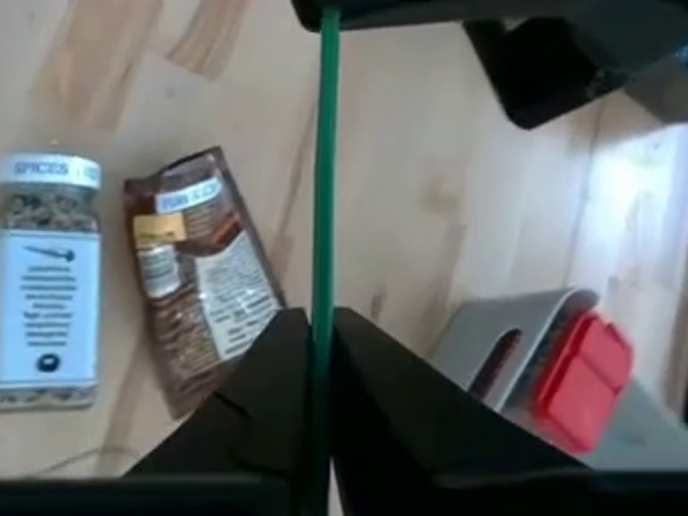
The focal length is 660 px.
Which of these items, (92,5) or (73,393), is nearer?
(73,393)

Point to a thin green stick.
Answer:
(328, 195)

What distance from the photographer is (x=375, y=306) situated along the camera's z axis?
0.388 meters

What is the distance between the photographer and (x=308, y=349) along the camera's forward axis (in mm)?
90

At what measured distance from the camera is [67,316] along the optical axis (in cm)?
26.2

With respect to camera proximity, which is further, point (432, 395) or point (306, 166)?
point (306, 166)

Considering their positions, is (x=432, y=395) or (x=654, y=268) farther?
(x=654, y=268)

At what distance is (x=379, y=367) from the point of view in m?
0.084

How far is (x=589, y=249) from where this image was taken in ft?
1.573

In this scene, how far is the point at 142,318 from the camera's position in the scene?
1.047 ft

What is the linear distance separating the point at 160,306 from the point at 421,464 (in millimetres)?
265

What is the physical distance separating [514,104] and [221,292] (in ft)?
0.629

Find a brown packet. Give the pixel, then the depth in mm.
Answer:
(205,278), 322 mm

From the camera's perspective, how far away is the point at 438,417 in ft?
0.232

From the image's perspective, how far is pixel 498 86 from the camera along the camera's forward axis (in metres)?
0.192

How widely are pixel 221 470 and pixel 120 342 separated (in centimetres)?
27.5

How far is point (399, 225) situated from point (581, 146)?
16.6 cm

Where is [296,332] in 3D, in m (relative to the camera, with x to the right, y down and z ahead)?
(-0.007, 0.011, 0.094)

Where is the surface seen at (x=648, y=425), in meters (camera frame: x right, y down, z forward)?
(0.187, 0.104, 0.436)

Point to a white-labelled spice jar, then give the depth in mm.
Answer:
(45,284), 258 mm
